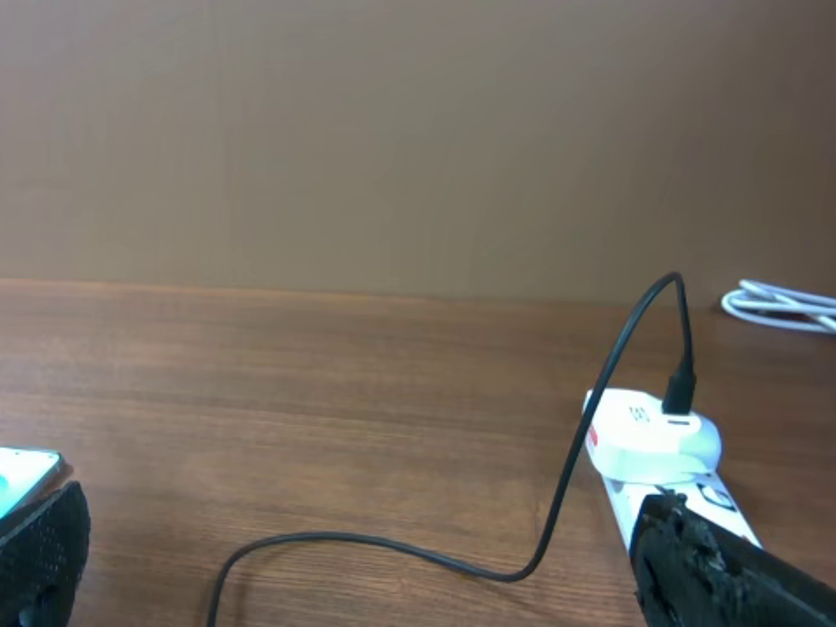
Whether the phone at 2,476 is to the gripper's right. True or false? false
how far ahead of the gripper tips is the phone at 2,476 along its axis Only counting the approach direction, the phone at 2,476 is forward of the fingertip plane by 210 mm.
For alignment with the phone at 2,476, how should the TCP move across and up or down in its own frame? To line the gripper up with the phone at 2,476 in its own frame, it should move 233 mm to the left and 175 mm down.
